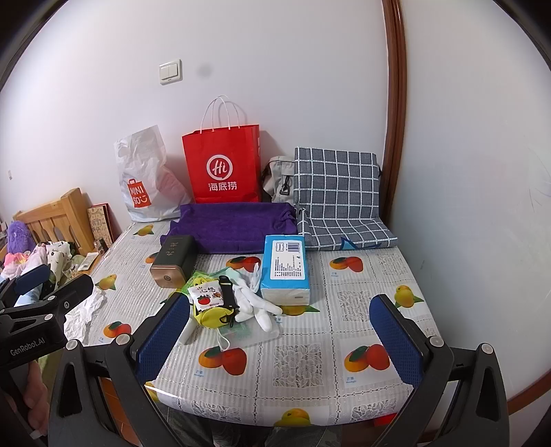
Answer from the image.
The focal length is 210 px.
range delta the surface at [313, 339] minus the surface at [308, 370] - 0.049 metres
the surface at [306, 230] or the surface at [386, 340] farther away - the surface at [306, 230]
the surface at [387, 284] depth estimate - 0.425 metres
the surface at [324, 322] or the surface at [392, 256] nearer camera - the surface at [324, 322]
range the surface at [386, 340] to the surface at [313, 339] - 0.283 metres
